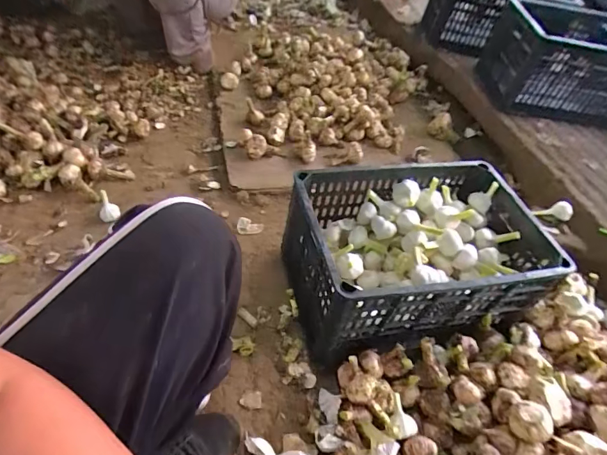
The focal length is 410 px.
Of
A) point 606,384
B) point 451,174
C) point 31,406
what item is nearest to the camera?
point 31,406

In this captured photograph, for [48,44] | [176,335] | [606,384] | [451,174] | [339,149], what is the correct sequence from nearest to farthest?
1. [176,335]
2. [606,384]
3. [451,174]
4. [339,149]
5. [48,44]

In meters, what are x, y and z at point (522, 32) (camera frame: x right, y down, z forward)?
(0.676, -0.605, 1.305)

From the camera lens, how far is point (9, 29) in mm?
1577

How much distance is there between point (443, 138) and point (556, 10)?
48.2 cm

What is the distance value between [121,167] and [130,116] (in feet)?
0.695

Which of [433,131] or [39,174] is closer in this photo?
[39,174]

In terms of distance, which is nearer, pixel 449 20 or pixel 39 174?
pixel 39 174

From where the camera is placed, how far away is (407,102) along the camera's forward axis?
1490 millimetres

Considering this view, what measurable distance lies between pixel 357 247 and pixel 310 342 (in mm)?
211

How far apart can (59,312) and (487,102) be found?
1339 mm

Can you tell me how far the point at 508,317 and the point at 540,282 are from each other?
0.471ft

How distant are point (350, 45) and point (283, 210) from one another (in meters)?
0.898

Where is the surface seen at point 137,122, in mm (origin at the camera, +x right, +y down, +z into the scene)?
(-497, -315, 1194)

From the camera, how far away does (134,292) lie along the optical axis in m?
0.363

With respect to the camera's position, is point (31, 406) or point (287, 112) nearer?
point (31, 406)

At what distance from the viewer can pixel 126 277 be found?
1.197 ft

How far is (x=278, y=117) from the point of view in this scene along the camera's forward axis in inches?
49.33

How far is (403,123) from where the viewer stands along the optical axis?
132.2 cm

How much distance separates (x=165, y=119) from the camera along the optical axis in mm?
1308

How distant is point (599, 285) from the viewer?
0.951 metres

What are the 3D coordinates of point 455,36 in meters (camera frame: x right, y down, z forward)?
(0.553, -0.699, 1.525)

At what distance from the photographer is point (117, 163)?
111.5 centimetres
